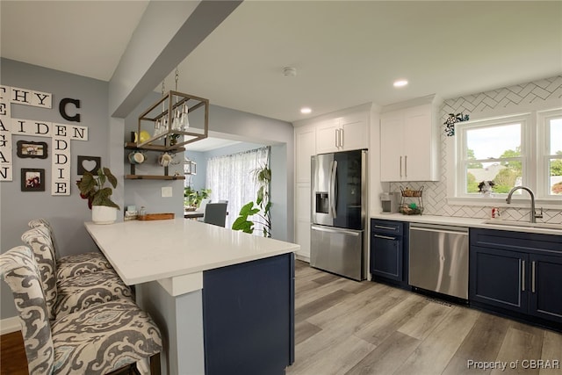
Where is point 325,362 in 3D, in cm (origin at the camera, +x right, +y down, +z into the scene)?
(32, 125, 187)

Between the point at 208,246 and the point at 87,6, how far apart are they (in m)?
1.70

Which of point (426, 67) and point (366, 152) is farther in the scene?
point (366, 152)

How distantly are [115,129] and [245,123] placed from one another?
5.70 feet

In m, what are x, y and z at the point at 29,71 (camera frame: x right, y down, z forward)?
(-2.30, -1.06, 2.39)

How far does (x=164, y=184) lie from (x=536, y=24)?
142 inches

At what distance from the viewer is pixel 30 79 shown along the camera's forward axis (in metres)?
2.39

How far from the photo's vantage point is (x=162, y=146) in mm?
2877

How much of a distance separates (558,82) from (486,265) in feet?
6.57

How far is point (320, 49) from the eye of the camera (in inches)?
84.1

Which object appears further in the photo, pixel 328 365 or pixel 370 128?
pixel 370 128

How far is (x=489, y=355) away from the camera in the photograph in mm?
1941

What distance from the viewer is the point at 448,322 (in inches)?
95.3

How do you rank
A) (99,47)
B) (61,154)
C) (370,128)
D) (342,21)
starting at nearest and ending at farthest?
(342,21), (99,47), (61,154), (370,128)

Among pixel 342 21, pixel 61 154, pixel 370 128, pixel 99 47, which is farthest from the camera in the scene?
pixel 370 128

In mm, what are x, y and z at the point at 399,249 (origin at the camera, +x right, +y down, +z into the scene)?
(1461, 771, 3229)

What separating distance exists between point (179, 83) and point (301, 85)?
1.34 meters

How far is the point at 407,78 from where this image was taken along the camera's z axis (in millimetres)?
2701

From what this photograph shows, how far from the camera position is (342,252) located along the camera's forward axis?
366cm

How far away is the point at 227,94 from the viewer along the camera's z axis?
317 cm

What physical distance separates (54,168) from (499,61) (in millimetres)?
4218

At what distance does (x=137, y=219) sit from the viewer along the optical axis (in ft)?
9.25

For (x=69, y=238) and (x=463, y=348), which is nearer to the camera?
(x=463, y=348)
